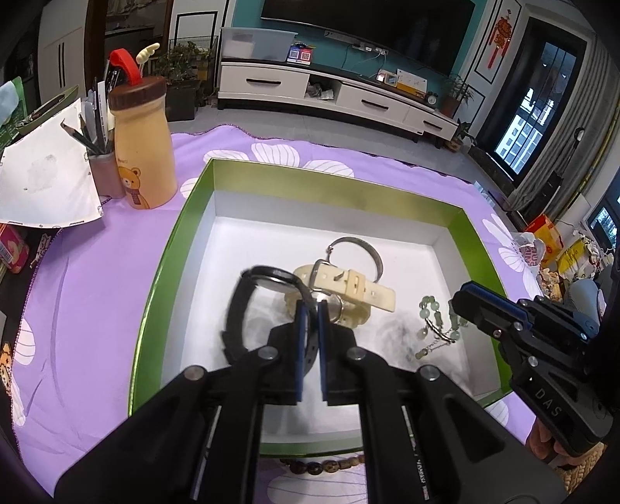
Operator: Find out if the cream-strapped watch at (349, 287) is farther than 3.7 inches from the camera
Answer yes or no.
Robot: yes
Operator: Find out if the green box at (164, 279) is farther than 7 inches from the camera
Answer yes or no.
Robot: no
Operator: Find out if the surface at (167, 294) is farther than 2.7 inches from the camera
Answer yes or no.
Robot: yes
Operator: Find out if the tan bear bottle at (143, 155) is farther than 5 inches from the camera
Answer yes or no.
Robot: yes
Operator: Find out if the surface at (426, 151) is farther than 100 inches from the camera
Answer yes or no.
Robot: no
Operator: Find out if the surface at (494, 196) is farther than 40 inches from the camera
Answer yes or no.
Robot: yes
